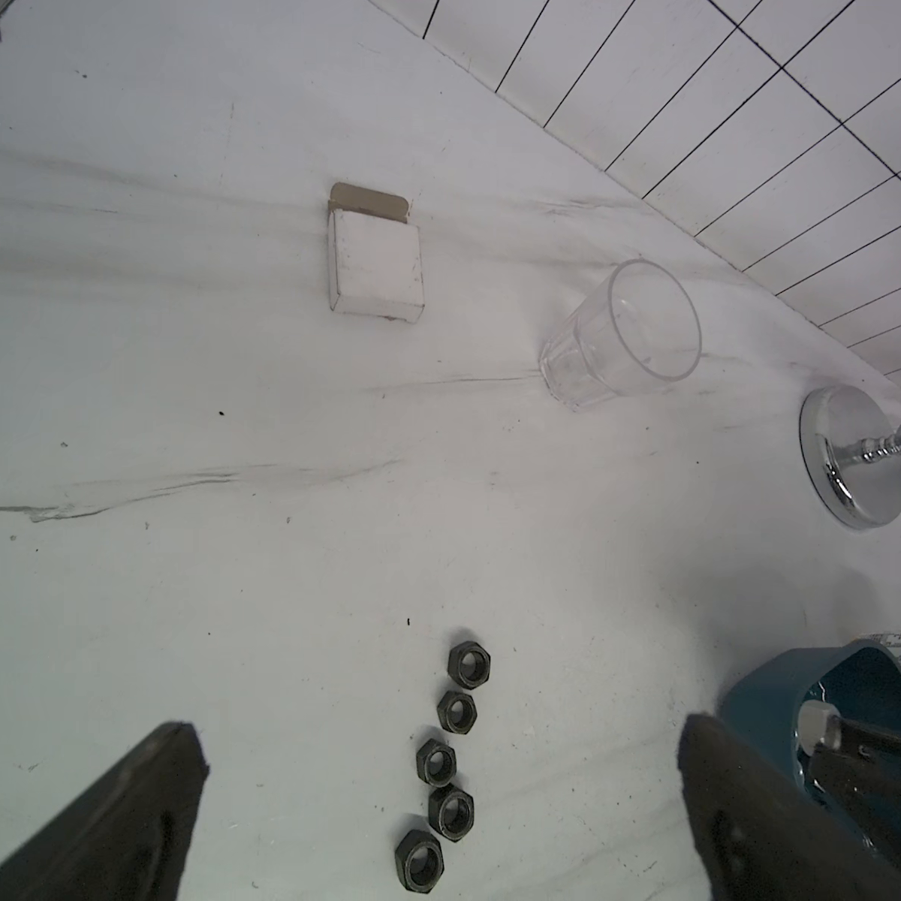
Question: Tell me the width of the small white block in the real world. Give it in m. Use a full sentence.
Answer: To grasp the small white block, the gripper must open about 0.063 meters.

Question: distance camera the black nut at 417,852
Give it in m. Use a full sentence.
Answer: The picture puts the black nut at 417,852 at a depth of 0.283 meters.

